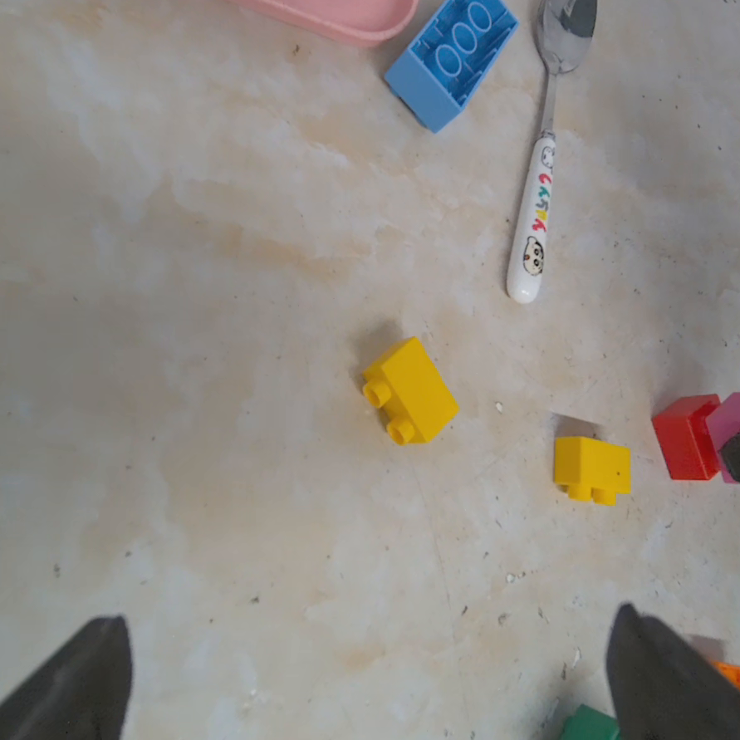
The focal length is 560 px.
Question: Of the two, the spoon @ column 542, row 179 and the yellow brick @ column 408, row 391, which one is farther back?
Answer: Checking the spoon @ column 542, row 179 against the yellow brick @ column 408, row 391, the farther from the camera turns out to be the spoon.

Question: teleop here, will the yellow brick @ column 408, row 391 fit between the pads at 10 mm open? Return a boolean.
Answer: False

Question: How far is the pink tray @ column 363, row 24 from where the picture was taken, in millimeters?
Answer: The camera is separated from the pink tray @ column 363, row 24 by 236 mm.

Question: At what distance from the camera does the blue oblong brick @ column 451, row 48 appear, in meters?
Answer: Relative to the camera, the blue oblong brick @ column 451, row 48 sits at a depth of 0.232 m.

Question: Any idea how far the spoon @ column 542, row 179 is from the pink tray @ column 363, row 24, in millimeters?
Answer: Between the spoon @ column 542, row 179 and the pink tray @ column 363, row 24, the distance is 106 mm.

